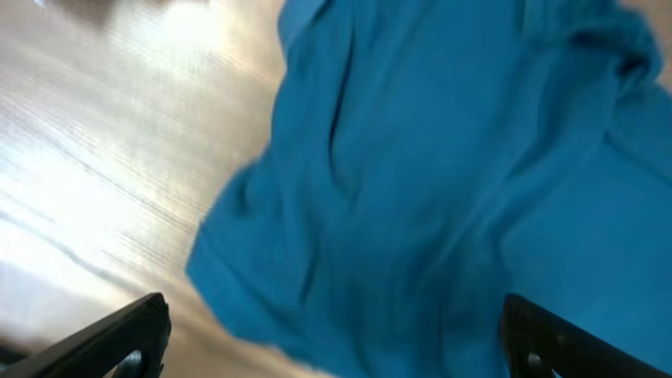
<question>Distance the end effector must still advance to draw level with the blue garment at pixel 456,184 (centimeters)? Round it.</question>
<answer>Roughly 24 cm</answer>
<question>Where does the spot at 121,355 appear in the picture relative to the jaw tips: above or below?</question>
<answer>Below</answer>
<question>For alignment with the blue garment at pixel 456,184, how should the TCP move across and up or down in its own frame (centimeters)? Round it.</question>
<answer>Right by 12 cm, down by 7 cm</answer>
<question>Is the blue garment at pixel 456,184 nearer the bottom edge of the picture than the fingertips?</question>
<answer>No</answer>
